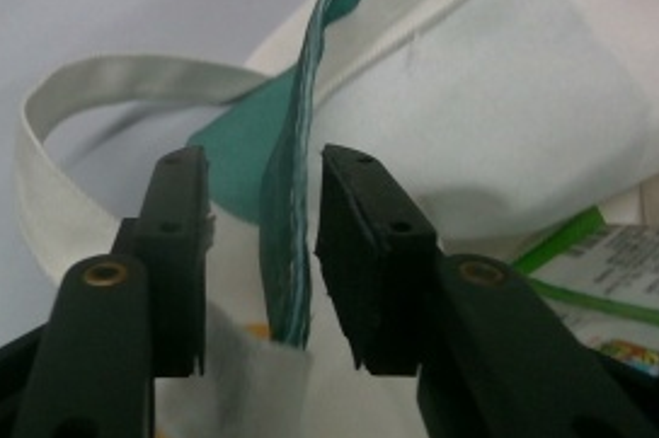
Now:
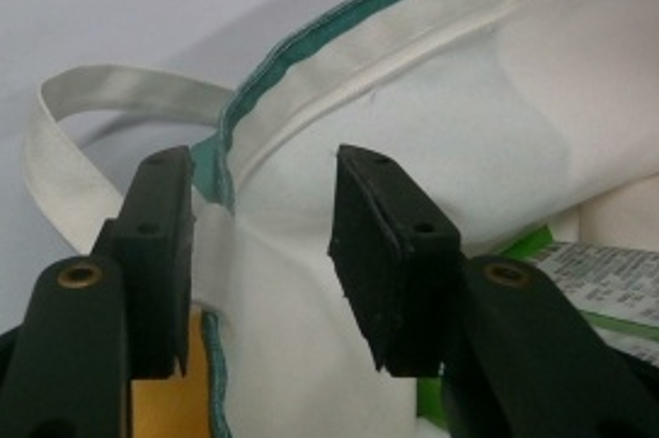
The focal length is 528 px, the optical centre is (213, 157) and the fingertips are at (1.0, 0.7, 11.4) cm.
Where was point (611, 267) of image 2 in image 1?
out of view
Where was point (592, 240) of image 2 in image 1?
out of view
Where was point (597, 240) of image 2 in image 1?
out of view
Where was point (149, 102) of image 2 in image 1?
[143, 91]
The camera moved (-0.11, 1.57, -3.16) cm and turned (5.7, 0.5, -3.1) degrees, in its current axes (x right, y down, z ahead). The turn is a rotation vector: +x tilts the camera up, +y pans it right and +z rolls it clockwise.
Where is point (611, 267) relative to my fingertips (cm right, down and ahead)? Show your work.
Match in image 1: out of view, so can't triangulate
Depth ≈ 18.3 cm
Right of the camera ≈ 14.0 cm
Down from the camera ≈ 3.9 cm
Offset = (right, down, depth) - fingertips = (14.0, 3.9, 18.3) - (1.0, 0.7, 11.4) = (13.0, 3.2, 6.9) cm
Would the fingertips close on that exact spot? no
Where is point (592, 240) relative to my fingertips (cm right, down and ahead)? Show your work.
Match in image 1: out of view, so can't triangulate
Depth ≈ 23.0 cm
Right of the camera ≈ 16.7 cm
Down from the camera ≈ 3.7 cm
Offset = (right, down, depth) - fingertips = (16.7, 3.7, 23.0) - (1.0, 0.7, 11.4) = (15.7, 3.0, 11.6) cm
Would the fingertips close on that exact spot? no
